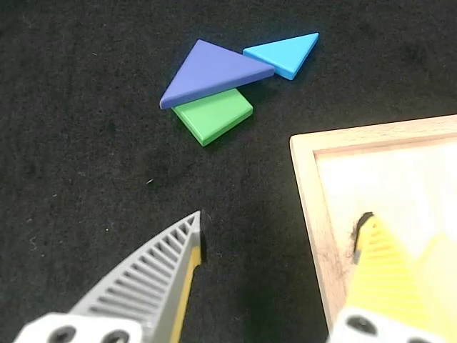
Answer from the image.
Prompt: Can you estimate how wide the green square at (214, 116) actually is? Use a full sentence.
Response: The width across the green square at (214, 116) works out to 2.3 cm.

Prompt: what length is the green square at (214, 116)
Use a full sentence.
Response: At its longest, the green square at (214, 116) measures roughly 3.5 cm.

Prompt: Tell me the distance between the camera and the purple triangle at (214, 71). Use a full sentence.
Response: The range from the camera to the purple triangle at (214, 71) is 17.5 cm.

